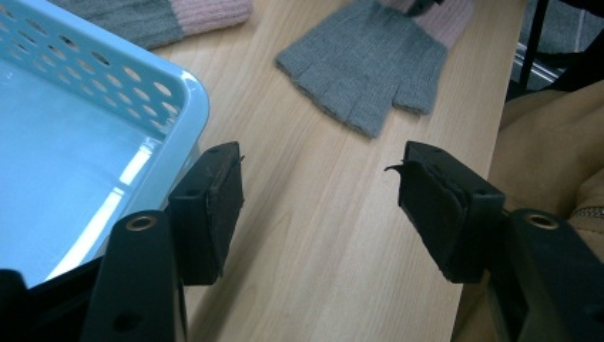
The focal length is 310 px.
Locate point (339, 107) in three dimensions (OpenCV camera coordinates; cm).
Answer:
(2.7, -4.5, 22.0)

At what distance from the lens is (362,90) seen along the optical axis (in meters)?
0.228

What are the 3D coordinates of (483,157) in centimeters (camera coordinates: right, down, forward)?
(13.9, -1.1, 23.5)

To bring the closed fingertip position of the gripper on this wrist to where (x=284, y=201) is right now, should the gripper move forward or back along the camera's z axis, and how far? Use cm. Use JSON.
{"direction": "forward", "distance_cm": 9.1}

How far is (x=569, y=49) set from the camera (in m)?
1.153

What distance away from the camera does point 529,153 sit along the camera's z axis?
0.830 ft

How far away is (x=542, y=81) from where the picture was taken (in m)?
1.085

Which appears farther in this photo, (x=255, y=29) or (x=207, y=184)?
(x=255, y=29)

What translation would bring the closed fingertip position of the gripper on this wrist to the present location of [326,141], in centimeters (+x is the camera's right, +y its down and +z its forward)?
(1.3, -1.6, 10.9)

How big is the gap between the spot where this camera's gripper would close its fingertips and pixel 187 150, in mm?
48

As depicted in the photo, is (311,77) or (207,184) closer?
(207,184)

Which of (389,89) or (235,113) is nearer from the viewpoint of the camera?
(235,113)

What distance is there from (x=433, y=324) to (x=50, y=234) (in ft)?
0.760

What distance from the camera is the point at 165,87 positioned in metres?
0.132

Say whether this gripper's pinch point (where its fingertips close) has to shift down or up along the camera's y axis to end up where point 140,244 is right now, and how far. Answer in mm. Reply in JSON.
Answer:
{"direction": "down", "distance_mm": 20}

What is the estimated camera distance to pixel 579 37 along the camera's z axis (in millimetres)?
1180

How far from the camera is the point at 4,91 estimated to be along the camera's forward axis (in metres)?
0.187

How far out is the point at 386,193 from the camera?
0.699 ft

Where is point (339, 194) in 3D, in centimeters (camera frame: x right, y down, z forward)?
(2.5, 1.6, 20.7)

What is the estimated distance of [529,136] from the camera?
261mm

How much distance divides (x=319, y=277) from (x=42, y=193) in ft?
0.552

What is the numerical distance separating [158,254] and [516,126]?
0.311 m

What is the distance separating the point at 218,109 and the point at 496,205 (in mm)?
179

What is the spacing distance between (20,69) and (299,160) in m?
0.183

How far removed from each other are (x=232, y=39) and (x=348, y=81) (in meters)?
0.091

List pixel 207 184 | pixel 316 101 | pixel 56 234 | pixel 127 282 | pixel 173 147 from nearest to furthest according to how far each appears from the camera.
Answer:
pixel 127 282 < pixel 207 184 < pixel 173 147 < pixel 56 234 < pixel 316 101

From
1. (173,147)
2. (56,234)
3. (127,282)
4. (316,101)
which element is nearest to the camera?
(127,282)
